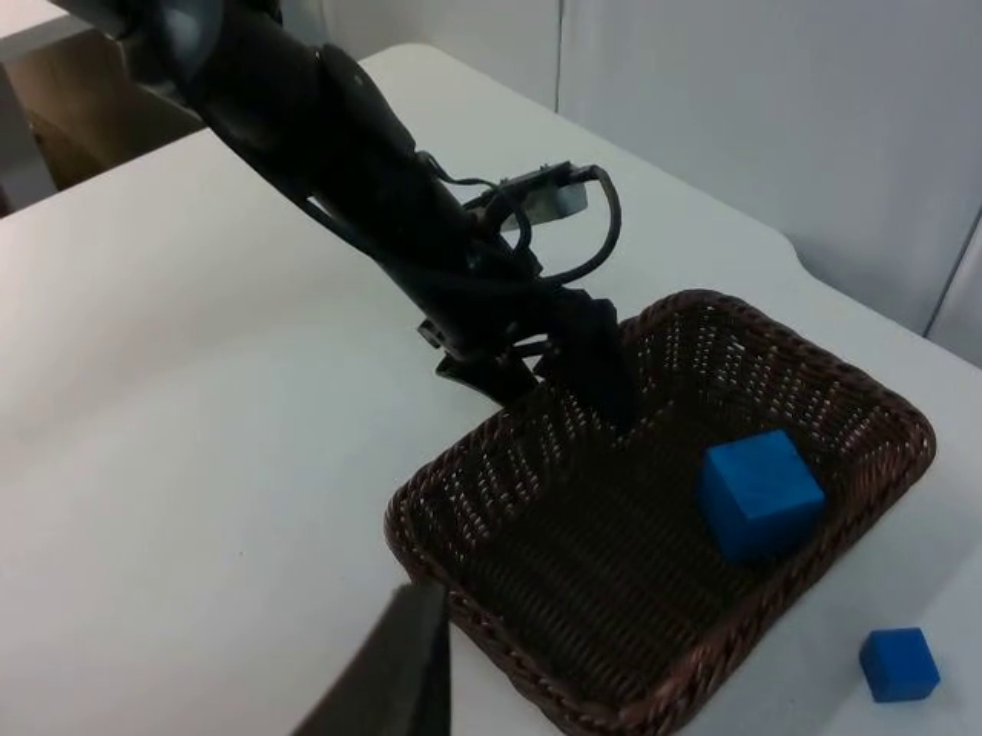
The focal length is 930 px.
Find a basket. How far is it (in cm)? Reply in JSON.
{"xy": [563, 535], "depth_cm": 57.0}
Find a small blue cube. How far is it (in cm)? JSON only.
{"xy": [761, 499], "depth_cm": 52.2}
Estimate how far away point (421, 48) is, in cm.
100.3
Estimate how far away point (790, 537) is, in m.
0.54
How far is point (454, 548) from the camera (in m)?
0.56
